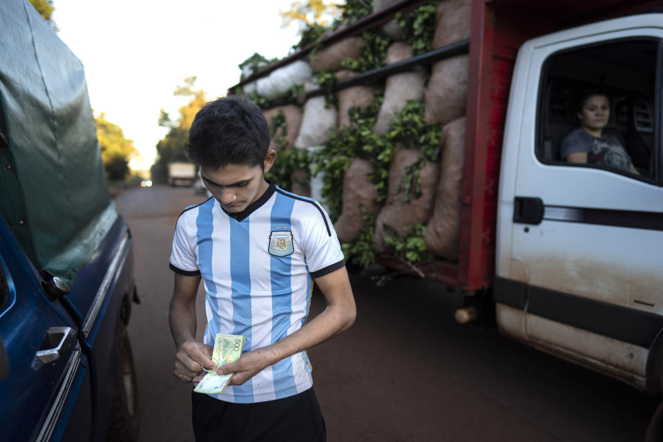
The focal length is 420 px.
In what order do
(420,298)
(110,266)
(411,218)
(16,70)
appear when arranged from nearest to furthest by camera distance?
(16,70), (110,266), (411,218), (420,298)

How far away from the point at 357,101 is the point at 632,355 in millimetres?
2901

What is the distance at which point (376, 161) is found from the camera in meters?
3.72

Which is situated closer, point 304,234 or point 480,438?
point 304,234

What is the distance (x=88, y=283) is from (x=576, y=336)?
280 cm

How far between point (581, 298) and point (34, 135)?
3051 mm

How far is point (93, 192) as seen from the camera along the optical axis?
312 cm

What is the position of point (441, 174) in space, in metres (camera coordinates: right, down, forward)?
(0.84, -0.35, 3.22)

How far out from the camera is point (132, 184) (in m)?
51.1

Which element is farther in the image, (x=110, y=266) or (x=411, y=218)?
(x=411, y=218)

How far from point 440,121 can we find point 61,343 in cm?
281

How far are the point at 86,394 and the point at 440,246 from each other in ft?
7.98

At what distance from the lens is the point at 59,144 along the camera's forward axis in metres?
2.28

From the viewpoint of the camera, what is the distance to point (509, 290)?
298 centimetres

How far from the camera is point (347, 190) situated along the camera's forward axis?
3965 millimetres

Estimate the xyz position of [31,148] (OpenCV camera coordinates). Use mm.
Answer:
(-1281, -311, 1810)

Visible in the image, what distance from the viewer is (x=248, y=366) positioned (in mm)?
1251

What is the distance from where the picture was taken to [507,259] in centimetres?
300

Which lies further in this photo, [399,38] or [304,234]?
[399,38]

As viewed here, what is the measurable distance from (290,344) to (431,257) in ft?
7.37

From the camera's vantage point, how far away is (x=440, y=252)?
10.7 ft

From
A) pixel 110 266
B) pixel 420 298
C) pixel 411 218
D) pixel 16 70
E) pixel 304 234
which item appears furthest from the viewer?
pixel 420 298

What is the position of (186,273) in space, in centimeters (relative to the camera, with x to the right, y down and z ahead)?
(-54, 19, 157)
